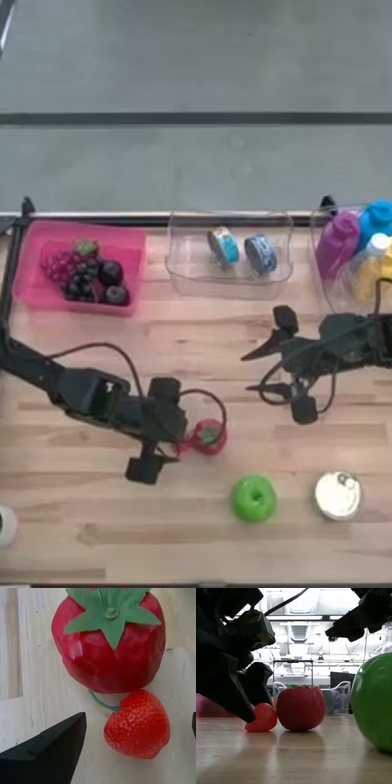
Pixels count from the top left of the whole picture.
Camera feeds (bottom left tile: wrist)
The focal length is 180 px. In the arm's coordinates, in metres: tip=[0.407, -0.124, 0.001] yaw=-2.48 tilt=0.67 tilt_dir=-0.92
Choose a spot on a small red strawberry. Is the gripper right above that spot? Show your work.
Small red strawberry: at (138, 724)
Going straight down, the gripper lands at: (140, 718)
Gap right in the picture ≈ -0.003 m
Gap up in the picture ≈ -0.005 m
Picture right, in the arm's axes = (cos(yaw), sin(yaw)) = (cos(-2.48), sin(-2.48)) = (-0.789, -0.614)
Picture up, in the arm's axes = (-sin(yaw), cos(yaw)) = (0.614, -0.789)
Move = gap right × picture right + gap up × picture up = -0.003 × (-0.789, -0.614) + (-0.005) × (0.614, -0.789) = (-0.001, 0.006) m
New position = tip + move = (0.407, -0.124) + (-0.001, 0.006) = (0.406, -0.118) m
Distance to move = √((-0.001)² + 0.006²) = 0.006 m
Lined up (within 0.02 m)? 0.006 < 0.02, so yes
